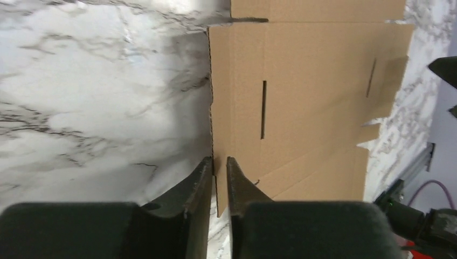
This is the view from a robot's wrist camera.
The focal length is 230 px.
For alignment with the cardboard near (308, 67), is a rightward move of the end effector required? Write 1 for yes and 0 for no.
1
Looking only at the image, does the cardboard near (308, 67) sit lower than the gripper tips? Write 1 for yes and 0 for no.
0
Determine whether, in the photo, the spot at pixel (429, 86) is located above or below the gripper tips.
above
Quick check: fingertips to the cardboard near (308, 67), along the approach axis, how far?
approx. 99 mm
